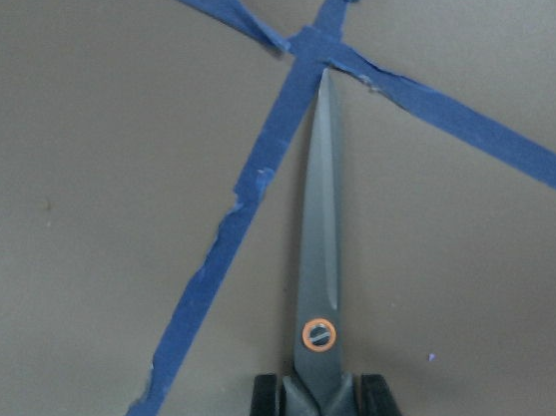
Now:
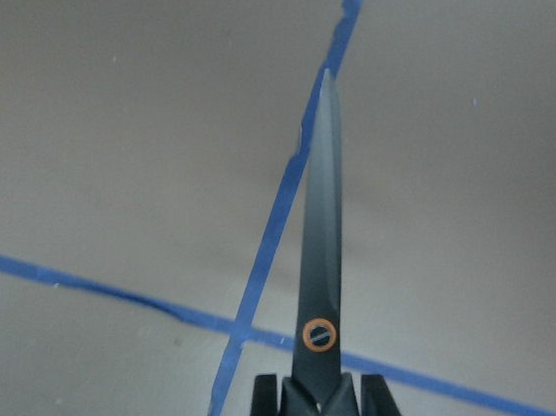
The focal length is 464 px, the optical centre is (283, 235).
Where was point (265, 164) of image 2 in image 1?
[91, 410]
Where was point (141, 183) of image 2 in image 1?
out of view
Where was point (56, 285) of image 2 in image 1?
out of view
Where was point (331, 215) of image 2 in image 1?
moved
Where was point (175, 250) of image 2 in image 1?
out of view
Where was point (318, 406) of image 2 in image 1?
moved
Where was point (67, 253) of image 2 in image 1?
out of view
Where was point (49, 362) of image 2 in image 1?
out of view
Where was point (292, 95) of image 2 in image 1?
[143, 316]
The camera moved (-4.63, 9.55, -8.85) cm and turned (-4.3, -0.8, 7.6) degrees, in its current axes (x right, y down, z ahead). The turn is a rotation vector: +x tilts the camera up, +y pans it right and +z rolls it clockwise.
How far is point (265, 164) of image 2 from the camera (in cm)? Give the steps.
Match in image 1: (91, 410)
Lens distortion: small
Without the rotation = (91, 410) rotated by (4.3, 0.8, -7.6) degrees = (125, 393)
Parallax in y = 393 − 164 = 229 px
Pixels from centre = 393 − 235 = 158 px
Depth = (focal length × move down − pixels from centre × move ahead) ÷ parallax = (464 × 9.55 − 158 × (-8.85)) ÷ 229 = (4431.2 − (-1398.3)) ÷ 229 = 5829.5 ÷ 229 = 25.5 cm
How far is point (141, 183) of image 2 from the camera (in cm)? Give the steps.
Match in image 1: out of view, so can't triangulate
Depth ≈ 25.3 cm
